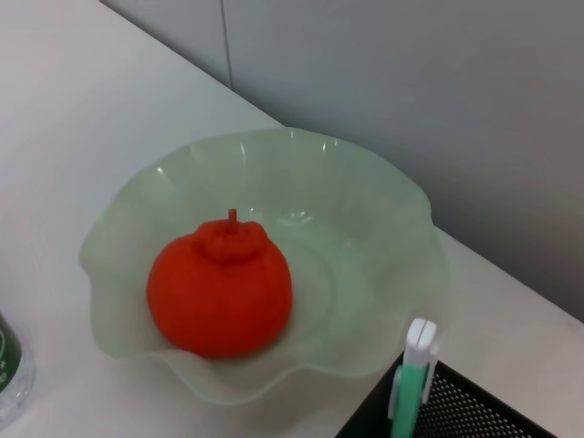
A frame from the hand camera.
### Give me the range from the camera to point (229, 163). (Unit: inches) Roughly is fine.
about 16 inches

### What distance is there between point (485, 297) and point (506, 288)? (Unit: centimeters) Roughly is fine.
about 2 centimeters

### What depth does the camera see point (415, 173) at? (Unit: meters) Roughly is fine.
about 0.44 meters

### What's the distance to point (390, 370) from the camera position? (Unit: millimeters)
about 218 millimeters

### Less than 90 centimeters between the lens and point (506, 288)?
yes

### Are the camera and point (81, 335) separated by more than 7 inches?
yes

